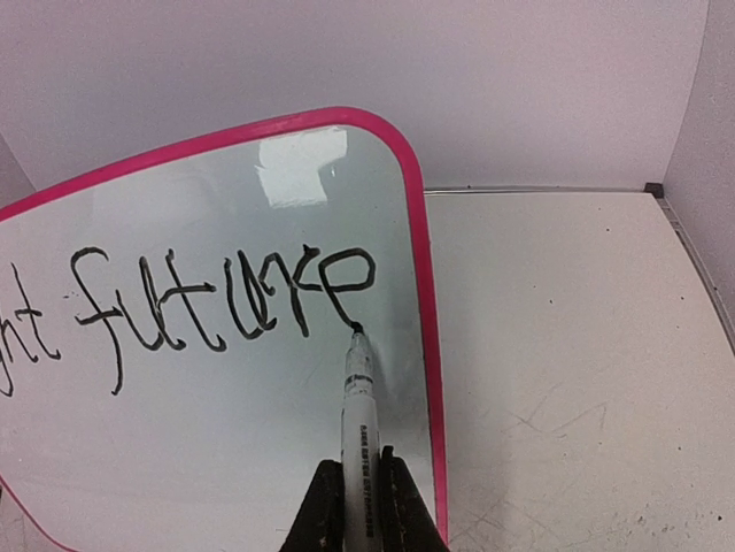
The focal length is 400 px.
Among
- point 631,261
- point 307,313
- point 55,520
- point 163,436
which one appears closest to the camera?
point 307,313

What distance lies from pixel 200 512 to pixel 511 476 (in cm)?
22.1

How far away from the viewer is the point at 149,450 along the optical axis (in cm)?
16.5

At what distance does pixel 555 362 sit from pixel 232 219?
30.7 centimetres

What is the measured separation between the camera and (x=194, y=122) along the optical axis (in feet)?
1.689

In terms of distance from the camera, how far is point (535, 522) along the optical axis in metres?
0.234

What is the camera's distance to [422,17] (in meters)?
0.372

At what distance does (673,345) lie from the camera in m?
0.298

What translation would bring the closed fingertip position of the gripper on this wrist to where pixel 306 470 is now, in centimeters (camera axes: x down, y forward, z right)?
(3.5, 6.7, -2.6)

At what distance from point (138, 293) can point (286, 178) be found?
2.92 inches

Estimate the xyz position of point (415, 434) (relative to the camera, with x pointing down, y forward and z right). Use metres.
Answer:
(0.062, 0.149, 0.022)

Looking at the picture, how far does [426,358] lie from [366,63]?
405 mm

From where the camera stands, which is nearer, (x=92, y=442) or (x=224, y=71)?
(x=92, y=442)

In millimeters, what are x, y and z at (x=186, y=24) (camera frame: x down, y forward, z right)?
(-321, 400, -220)

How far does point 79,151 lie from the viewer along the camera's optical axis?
57.3cm

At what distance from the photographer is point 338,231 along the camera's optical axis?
12.3cm

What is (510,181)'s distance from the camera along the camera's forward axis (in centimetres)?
51.7

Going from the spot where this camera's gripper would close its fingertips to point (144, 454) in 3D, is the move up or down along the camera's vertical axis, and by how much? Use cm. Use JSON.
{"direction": "down", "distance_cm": 3.9}

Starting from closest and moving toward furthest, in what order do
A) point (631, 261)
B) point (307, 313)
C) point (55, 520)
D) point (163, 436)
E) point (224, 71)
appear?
point (307, 313), point (163, 436), point (55, 520), point (631, 261), point (224, 71)

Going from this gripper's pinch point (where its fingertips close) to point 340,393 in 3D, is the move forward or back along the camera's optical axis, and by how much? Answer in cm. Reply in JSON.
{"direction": "forward", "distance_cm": 5.0}

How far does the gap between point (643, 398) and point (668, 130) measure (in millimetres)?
369

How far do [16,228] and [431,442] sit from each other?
20.2cm

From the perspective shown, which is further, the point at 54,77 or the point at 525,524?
the point at 54,77

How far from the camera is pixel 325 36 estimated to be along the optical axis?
1.329 ft

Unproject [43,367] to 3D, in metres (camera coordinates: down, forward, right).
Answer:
(0.046, 0.154, -0.161)

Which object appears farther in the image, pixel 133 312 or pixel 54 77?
pixel 54 77

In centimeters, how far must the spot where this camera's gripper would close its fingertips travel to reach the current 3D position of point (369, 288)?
5.9
